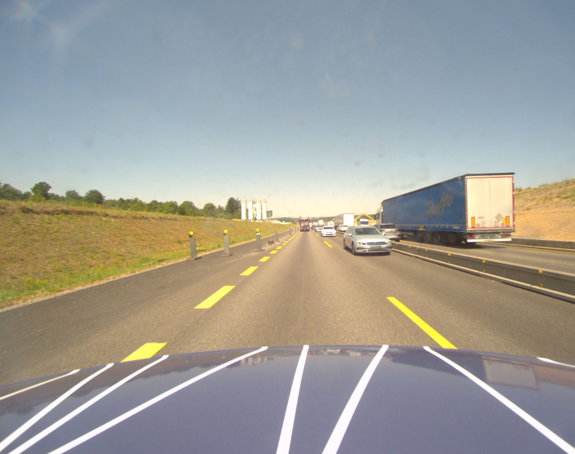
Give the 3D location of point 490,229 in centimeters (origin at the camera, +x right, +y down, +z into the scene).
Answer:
(1002, 13, 1071)

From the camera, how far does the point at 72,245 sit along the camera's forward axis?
1215 cm

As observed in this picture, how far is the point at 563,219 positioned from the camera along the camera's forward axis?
30.9m

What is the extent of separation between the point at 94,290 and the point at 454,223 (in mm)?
16189

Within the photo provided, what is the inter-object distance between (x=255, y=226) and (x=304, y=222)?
496 inches

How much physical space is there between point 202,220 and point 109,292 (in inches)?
979

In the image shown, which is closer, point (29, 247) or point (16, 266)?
point (16, 266)

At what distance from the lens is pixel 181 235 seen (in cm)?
2198

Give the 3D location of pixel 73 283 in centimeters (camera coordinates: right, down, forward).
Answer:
(-752, 200, 896)

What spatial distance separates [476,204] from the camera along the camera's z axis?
10.9m

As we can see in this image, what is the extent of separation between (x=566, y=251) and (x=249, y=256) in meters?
15.4

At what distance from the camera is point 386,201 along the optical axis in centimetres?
2370

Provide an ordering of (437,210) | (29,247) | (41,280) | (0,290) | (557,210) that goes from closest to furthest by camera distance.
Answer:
(0,290) < (41,280) < (29,247) < (437,210) < (557,210)

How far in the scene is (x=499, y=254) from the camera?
10500mm

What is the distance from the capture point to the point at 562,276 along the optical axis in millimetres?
6065

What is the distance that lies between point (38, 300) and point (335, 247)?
558 inches

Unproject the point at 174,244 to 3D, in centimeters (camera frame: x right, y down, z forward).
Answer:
(-858, 140, 1888)

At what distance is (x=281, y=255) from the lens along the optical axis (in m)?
13.4

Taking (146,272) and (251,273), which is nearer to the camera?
(251,273)

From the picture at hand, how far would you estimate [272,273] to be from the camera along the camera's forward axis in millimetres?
8360

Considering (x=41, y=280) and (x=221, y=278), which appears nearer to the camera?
(x=221, y=278)

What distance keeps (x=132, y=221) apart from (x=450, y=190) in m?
22.1

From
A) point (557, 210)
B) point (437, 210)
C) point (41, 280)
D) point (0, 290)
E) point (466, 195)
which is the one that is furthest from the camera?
point (557, 210)
